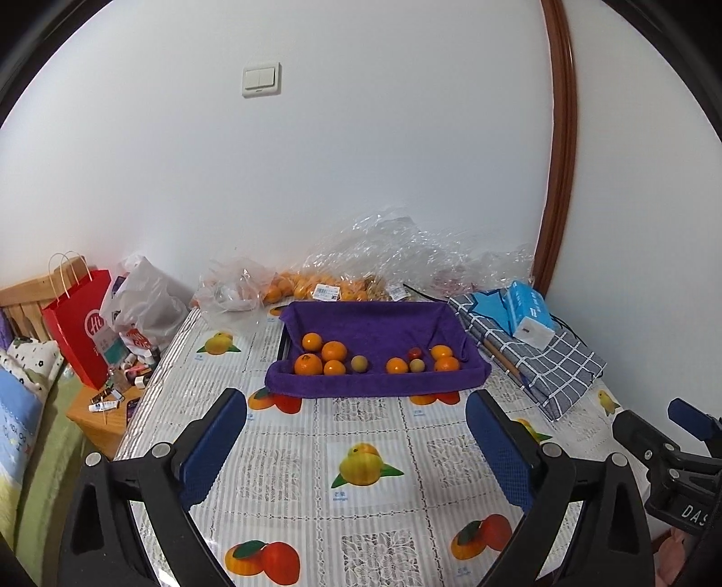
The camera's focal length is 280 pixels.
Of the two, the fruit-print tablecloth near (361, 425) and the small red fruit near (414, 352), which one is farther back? the small red fruit
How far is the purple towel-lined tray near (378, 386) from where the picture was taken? ~0.394 metres
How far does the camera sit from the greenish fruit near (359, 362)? ~0.432 metres
